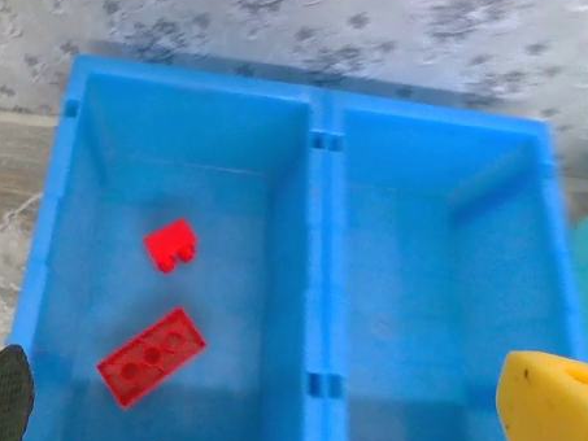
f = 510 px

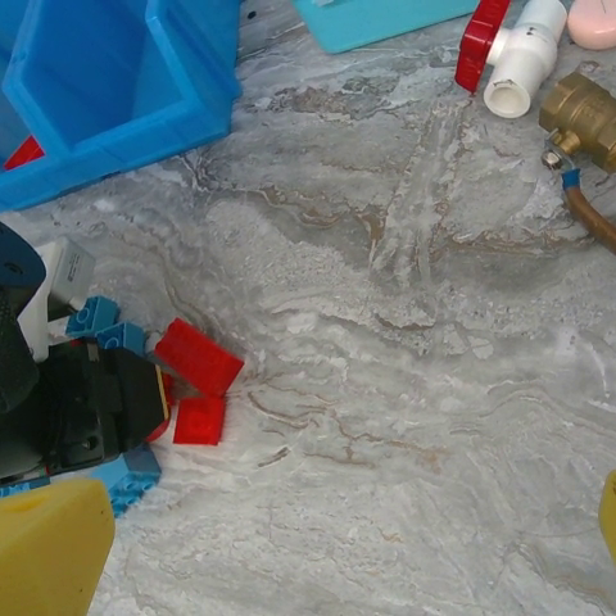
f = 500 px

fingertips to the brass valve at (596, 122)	27 cm
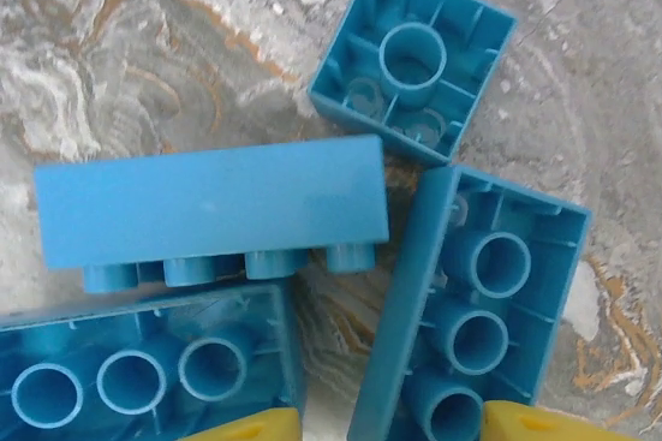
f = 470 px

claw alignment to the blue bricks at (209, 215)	left: 3 cm, up: 4 cm
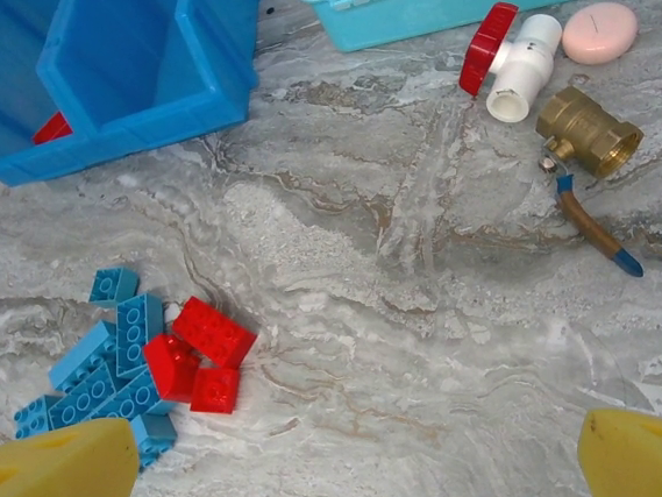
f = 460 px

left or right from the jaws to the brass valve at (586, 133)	right
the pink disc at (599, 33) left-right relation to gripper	right
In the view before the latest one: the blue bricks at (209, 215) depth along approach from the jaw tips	1 cm
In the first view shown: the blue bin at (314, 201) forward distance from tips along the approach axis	19 cm
